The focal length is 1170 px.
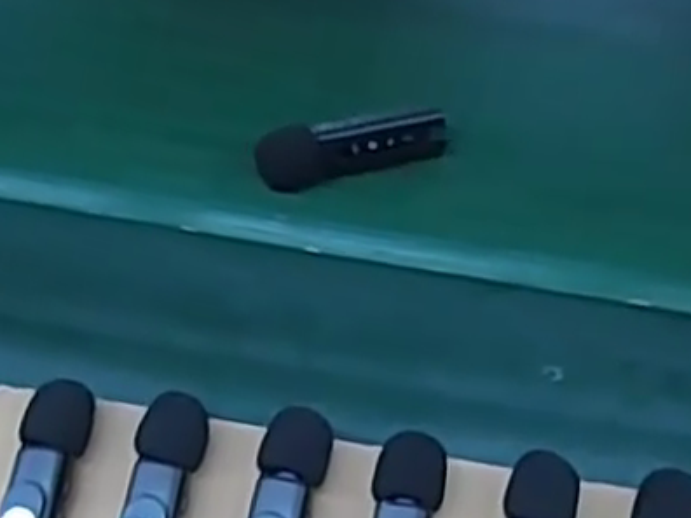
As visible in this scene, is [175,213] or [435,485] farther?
[175,213]

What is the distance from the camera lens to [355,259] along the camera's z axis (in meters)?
0.385

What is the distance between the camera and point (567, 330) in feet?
1.192

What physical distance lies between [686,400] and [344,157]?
0.443 feet

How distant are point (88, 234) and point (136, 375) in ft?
0.235

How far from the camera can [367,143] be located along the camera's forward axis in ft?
1.292

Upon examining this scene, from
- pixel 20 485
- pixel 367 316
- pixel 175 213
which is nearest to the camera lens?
pixel 20 485

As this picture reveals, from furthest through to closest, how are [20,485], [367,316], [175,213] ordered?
[175,213]
[367,316]
[20,485]

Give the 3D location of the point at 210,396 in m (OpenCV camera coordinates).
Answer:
(-0.039, 0.039, 0.334)

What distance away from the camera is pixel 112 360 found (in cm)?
34.9

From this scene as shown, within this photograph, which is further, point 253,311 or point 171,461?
point 253,311

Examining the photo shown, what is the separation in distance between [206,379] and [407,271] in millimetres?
79

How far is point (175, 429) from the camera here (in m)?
0.328

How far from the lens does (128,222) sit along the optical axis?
40.0cm

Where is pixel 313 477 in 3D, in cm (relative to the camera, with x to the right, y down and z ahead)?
(-0.9, 6.0, 32.1)

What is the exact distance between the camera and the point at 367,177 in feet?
1.324

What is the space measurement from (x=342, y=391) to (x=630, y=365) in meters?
0.088

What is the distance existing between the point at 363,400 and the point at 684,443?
9.2cm

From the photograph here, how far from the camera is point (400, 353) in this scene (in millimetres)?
353

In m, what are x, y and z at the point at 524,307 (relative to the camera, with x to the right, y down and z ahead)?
(0.057, 0.015, 0.370)

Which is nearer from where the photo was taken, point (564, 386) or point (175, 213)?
point (564, 386)

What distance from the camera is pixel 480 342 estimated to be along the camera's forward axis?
357 mm

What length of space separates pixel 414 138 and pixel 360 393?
0.100 meters
